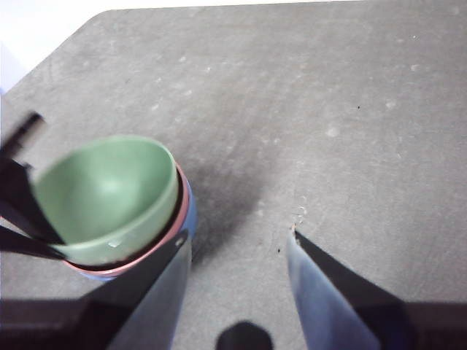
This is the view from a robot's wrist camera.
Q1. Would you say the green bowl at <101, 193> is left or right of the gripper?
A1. Left.

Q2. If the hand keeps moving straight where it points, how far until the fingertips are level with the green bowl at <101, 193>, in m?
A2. ~0.230 meters.

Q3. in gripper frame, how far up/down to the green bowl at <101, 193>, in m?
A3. Down by 0.086 meters.

